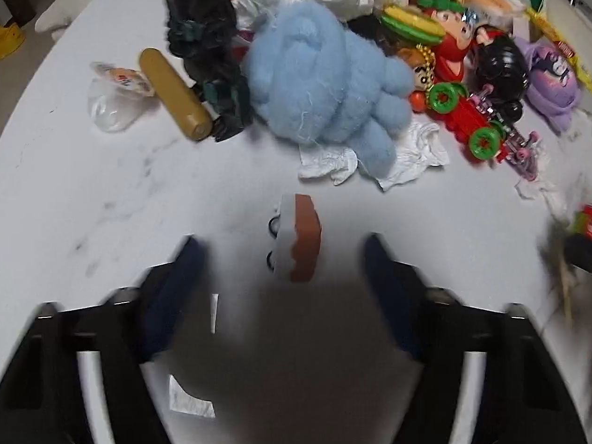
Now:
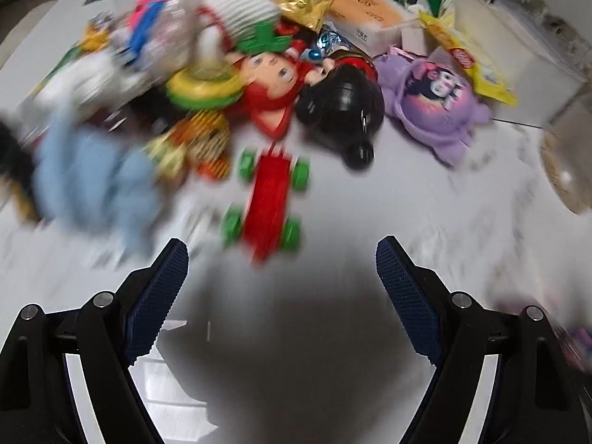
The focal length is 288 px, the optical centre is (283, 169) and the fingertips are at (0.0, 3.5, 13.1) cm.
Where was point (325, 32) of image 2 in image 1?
[465, 8]
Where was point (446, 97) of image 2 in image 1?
[562, 76]
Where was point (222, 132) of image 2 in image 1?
[432, 67]
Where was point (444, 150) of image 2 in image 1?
[558, 119]
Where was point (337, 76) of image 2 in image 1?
[501, 43]
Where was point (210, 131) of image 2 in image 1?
[426, 62]
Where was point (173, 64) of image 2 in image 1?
out of view
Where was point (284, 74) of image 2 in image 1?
[465, 32]
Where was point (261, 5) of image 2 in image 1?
out of view
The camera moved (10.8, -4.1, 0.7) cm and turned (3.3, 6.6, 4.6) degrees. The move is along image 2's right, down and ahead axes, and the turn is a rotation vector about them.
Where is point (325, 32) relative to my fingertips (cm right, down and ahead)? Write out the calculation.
Same point in image 1: (465, 8)
Lens distortion: too large to triangulate
Depth by eye ≈ 24.2 cm
Right of the camera ≈ 3.9 cm
Down from the camera ≈ -12.5 cm
From the fingertips = (right, down, depth) - fingertips = (3.9, -12.5, 24.2) - (0.0, 3.5, 13.1) = (3.9, -16.0, 11.1) cm
Is that point where the fingertips would close? no
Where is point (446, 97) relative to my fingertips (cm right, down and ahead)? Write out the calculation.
Same point in image 1: (562, 76)
Lens distortion: too large to triangulate
Depth by eye ≈ 18.2 cm
Right of the camera ≈ 11.9 cm
Down from the camera ≈ -5.2 cm
From the fingertips = (right, down, depth) - fingertips = (11.9, -5.2, 18.2) - (0.0, 3.5, 13.1) = (11.9, -8.7, 5.1) cm
Is that point where the fingertips would close? no
